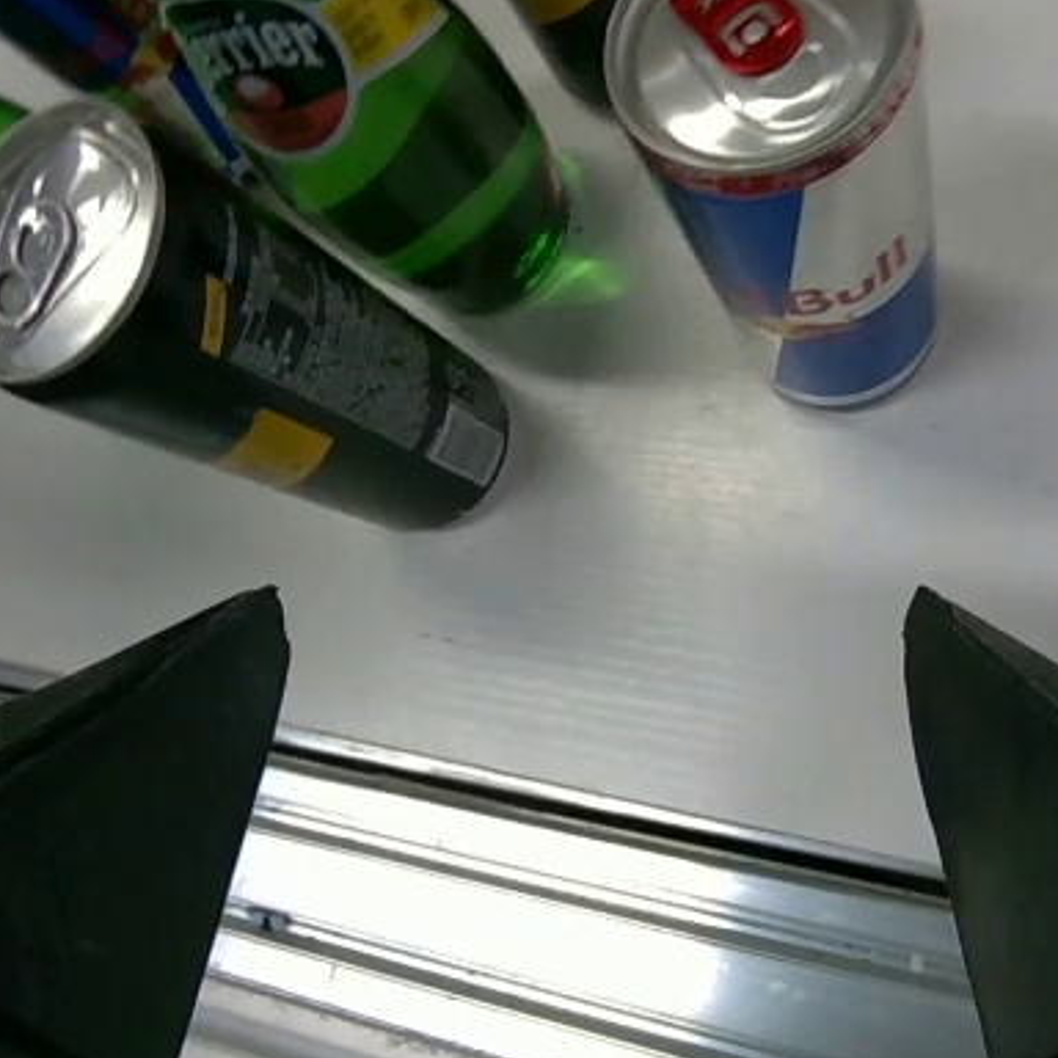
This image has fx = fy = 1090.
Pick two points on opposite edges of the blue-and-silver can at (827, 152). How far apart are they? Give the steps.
Physical span ≈ 5.2 cm
Endpoints: (646, 163), (926, 146)
Apparent span = √((926 - 646)² + (163 - 146)²) = 281 px
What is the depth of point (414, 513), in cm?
30.3
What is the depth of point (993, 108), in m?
0.296
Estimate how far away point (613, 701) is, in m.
0.296
